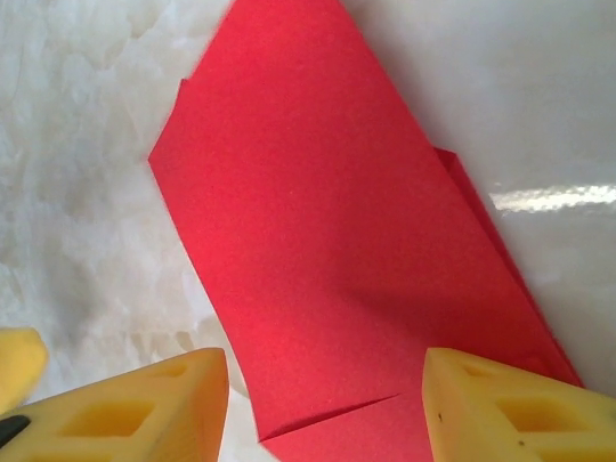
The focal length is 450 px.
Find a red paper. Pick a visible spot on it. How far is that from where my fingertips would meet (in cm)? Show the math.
Where the fingertips would meet: at (327, 369), depth ≈ 9.3 cm
Red paper: at (340, 251), depth ≈ 10.6 cm
Ahead = object depth - fingertip depth = 10.6 - 9.3 = 1.3 cm
Right of the fingertips ≈ 0.3 cm
Down from the fingertips ≈ -2.3 cm
Total distance = √(ahead² + right² + down²) = √(1.3² + 0.3² + (-2.3)²) = 2.7 cm
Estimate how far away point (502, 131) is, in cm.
8.4
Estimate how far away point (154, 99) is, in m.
0.156
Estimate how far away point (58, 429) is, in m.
0.061
